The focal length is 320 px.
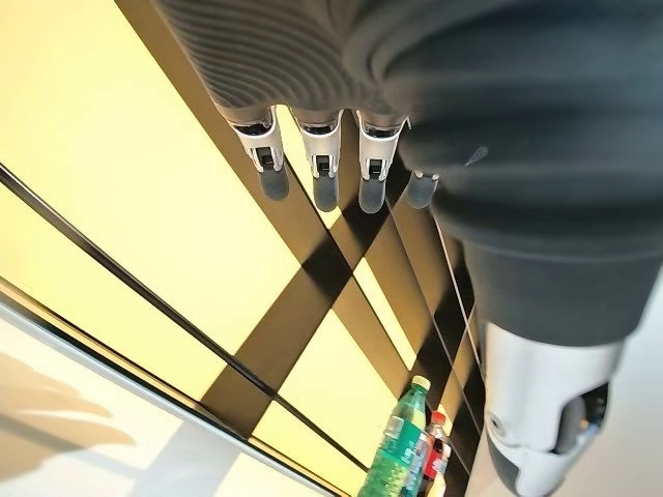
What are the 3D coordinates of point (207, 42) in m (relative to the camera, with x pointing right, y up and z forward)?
(-0.027, 0.047, 0.068)

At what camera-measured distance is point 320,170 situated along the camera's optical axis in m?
0.173

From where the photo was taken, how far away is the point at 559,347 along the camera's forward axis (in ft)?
0.233

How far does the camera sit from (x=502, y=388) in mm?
90

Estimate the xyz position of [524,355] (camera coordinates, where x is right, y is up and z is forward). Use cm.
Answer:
(4.4, -2.1, 7.7)

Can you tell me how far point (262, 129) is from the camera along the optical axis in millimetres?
128

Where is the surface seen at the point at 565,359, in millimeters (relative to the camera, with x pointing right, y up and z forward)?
(51, -21, 73)

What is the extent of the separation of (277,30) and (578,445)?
0.425 feet

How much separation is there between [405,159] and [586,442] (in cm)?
10.0

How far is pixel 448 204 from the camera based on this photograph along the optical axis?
6.6cm

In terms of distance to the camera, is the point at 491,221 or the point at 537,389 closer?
the point at 491,221

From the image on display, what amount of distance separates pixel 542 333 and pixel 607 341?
0.012 m

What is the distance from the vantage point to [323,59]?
6.3 cm

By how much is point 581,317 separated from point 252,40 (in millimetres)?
85

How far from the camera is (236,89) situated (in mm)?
80

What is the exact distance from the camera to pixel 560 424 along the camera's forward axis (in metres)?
0.088

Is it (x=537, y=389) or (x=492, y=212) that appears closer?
(x=492, y=212)

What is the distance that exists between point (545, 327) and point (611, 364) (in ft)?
0.072

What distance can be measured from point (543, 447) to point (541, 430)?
10mm

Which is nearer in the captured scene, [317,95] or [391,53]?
[391,53]

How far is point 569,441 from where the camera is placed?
0.093 m
